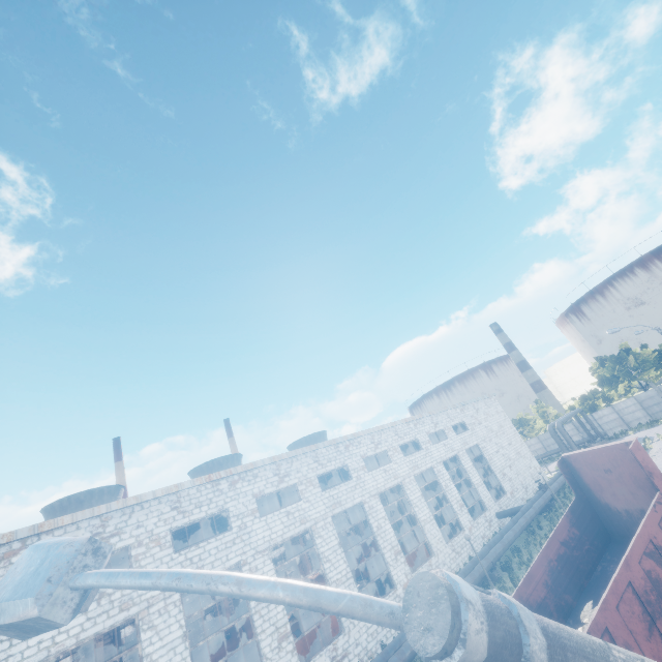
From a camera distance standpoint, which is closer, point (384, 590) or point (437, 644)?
point (437, 644)

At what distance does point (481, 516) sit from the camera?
28469 mm

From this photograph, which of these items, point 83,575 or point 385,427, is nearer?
point 83,575

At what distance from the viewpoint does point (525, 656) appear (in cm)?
110

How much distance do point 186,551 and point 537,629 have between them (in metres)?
18.6

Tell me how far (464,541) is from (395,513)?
62.9ft

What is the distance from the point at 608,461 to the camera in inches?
384

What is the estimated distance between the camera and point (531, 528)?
26.1 m

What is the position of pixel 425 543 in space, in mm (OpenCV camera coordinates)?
(7059, 15854, 24688)

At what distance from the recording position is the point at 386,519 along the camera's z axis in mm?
22781

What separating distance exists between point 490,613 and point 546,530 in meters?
28.8

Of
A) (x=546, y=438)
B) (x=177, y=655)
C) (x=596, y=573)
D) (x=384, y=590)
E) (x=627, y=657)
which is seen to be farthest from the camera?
(x=546, y=438)

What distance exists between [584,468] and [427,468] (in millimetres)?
18992

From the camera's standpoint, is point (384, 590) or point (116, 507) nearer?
point (116, 507)

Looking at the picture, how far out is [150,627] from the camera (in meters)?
13.4

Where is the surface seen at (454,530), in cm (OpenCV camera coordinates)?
(1295, 2087, 3469)

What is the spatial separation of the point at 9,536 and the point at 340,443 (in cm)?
1754

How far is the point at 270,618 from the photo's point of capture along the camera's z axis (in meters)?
15.8

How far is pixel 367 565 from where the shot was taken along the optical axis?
3058 centimetres

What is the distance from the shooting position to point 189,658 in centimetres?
1349

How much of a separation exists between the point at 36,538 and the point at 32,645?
134 inches

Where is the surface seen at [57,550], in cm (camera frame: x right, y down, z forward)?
(-158, 127, 191)

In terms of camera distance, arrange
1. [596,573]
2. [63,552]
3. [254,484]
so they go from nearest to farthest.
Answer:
[63,552]
[596,573]
[254,484]
